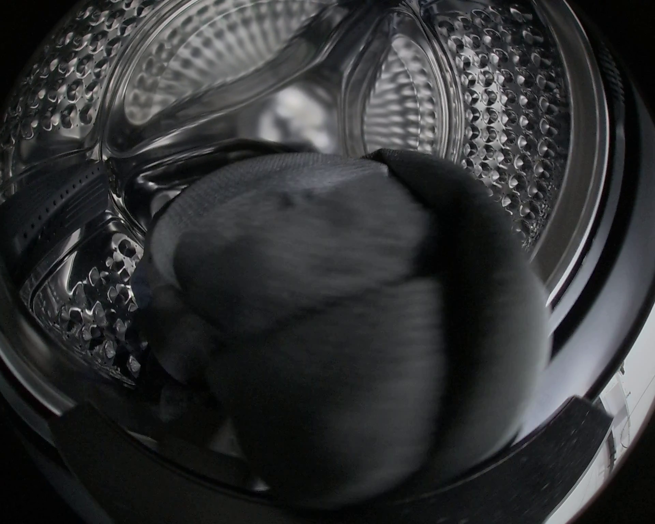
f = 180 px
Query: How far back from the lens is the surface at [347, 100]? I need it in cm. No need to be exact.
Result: 14 cm
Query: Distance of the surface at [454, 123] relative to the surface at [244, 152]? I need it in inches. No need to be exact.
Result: 12 in
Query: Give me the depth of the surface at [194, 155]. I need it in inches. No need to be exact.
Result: 5 in
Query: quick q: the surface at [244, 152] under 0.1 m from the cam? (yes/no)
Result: no
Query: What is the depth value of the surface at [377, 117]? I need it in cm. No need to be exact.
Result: 18 cm
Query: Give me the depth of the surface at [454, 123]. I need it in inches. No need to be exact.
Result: 8 in
